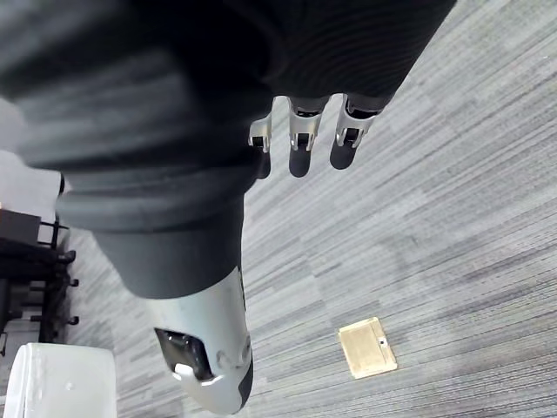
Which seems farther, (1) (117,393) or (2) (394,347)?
(1) (117,393)

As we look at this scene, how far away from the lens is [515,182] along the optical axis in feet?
1.73

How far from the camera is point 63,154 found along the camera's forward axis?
0.143 ft

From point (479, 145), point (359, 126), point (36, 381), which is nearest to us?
point (359, 126)

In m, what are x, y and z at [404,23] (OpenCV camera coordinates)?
(0.028, -0.041, 0.056)

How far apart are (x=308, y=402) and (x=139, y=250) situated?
852mm

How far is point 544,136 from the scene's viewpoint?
0.51 m

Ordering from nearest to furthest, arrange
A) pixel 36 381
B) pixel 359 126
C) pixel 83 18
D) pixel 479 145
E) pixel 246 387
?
pixel 83 18 → pixel 246 387 → pixel 359 126 → pixel 479 145 → pixel 36 381

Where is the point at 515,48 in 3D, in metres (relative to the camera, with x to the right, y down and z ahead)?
(0.541, -0.375, 0.566)

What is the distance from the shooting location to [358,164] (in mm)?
763

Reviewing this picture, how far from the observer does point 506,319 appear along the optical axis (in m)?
0.49

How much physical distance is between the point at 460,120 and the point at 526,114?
116mm

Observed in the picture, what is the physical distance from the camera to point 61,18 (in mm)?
31

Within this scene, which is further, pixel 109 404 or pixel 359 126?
pixel 109 404

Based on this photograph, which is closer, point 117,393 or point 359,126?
point 359,126

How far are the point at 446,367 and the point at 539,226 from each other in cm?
33.2

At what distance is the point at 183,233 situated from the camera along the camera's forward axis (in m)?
0.05

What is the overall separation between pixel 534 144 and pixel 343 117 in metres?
0.63

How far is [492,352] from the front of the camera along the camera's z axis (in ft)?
1.64

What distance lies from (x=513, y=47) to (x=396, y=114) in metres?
0.27

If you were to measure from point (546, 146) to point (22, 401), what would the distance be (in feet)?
6.72

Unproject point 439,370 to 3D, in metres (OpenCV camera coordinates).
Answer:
(0.354, 0.322, 0.547)

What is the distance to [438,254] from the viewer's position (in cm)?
59.1
